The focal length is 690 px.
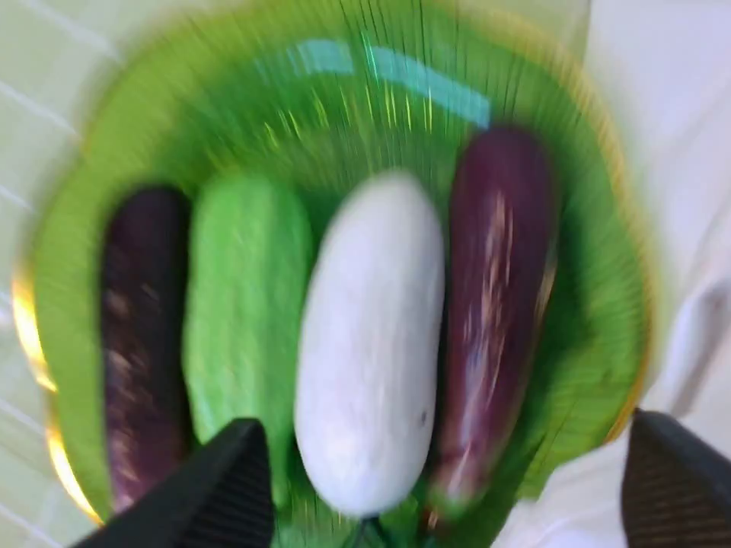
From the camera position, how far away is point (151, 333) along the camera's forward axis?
0.248 metres

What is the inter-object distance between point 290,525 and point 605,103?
208mm

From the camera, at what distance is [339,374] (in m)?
0.222

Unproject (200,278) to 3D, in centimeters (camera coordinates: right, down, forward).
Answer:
(-5.8, 0.2, 24.7)

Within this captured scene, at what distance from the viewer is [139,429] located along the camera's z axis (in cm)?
24.0

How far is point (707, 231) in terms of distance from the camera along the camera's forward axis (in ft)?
0.856

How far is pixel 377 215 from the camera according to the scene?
0.784 ft

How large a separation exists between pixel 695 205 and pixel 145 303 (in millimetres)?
211

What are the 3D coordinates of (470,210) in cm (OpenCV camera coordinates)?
(3.8, -2.3, 24.6)

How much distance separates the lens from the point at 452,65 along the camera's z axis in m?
0.295

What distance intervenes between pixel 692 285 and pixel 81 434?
24.9 centimetres

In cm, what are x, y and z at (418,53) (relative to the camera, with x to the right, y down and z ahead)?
(2.3, -9.4, 29.7)

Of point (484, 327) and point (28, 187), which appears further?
point (28, 187)

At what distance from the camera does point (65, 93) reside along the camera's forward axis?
0.312 metres

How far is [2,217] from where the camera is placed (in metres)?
0.308

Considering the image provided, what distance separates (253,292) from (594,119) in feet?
0.512

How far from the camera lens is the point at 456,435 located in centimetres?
23.5

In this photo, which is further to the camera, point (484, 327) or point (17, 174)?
point (17, 174)

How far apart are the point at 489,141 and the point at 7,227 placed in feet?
0.683

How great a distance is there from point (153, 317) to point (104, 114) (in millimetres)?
111
